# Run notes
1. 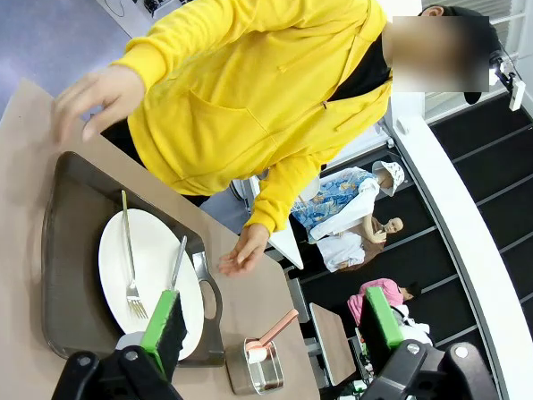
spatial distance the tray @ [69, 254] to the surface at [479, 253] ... 3.85 m.
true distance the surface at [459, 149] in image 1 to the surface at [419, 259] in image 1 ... 1.47 m.
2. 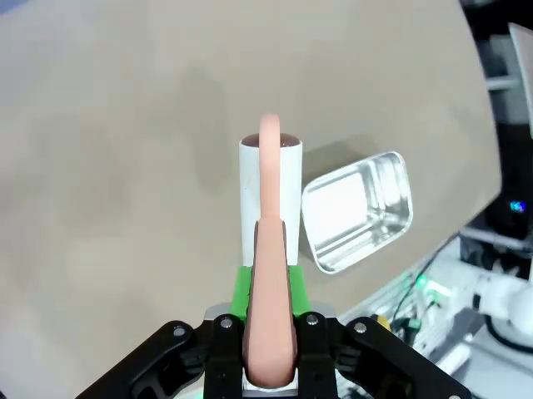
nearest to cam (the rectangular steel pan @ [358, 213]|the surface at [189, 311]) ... The surface at [189, 311].
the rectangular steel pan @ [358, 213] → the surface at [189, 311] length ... 0.29 m.
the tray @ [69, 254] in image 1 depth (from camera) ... 0.37 m.
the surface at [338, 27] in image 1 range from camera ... 0.57 m.
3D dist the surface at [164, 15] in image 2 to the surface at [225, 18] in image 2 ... 0.08 m.
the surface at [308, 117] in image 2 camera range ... 0.40 m.
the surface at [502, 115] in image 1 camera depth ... 3.42 m.
